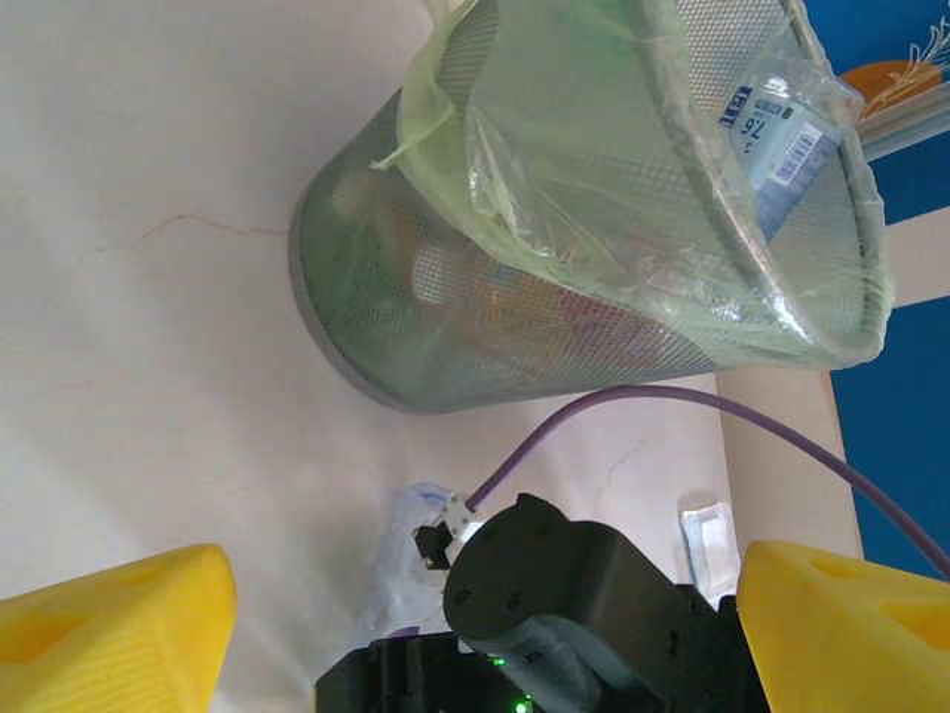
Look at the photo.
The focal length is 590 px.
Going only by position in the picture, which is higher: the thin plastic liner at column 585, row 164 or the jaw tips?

The thin plastic liner at column 585, row 164

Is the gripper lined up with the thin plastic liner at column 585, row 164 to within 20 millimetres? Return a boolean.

False

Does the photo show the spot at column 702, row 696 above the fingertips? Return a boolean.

False

